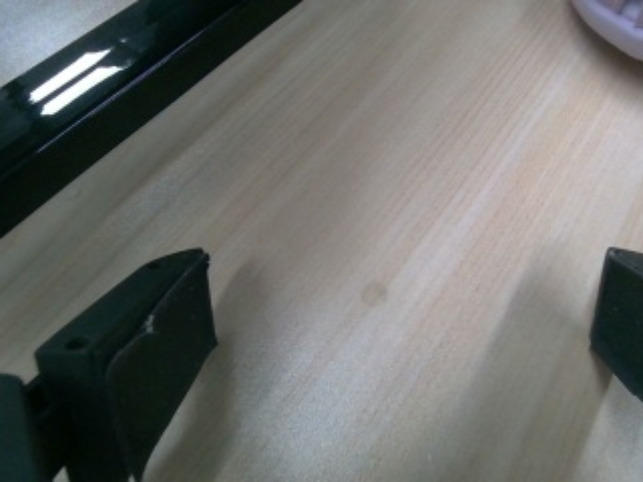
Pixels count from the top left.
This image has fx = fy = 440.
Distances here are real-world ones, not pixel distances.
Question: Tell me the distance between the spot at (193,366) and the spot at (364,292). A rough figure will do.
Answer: Around 4 centimetres.

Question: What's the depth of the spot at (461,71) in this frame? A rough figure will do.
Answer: Around 14 centimetres.

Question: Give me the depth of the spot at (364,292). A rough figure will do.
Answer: Around 10 centimetres.

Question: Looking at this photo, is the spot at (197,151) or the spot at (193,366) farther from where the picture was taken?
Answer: The spot at (197,151).

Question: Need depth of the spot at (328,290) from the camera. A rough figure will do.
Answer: Around 11 centimetres.

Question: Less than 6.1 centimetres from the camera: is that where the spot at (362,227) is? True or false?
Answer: False.

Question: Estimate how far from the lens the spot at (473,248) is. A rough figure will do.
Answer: Around 11 centimetres.

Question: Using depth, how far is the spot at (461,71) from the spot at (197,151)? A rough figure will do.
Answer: Around 9 centimetres.

